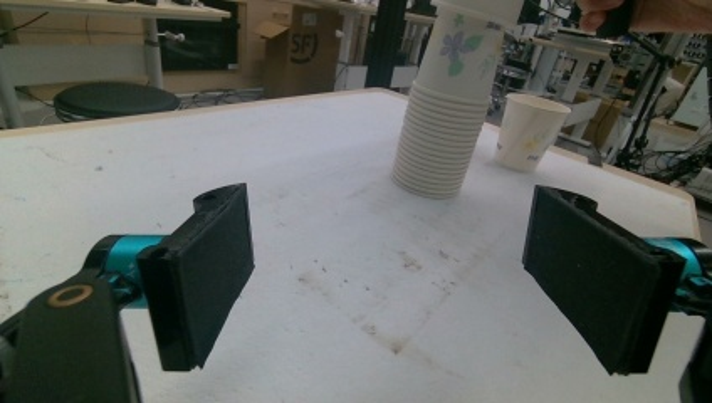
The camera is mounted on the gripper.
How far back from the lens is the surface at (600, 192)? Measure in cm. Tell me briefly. The distance from the camera to the surface at (600, 192) is 44.0 cm.
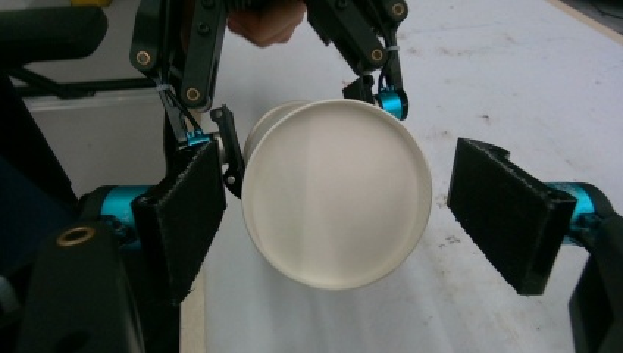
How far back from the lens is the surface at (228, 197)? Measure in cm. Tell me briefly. The distance from the camera to the surface at (228, 197) is 23.4 cm.
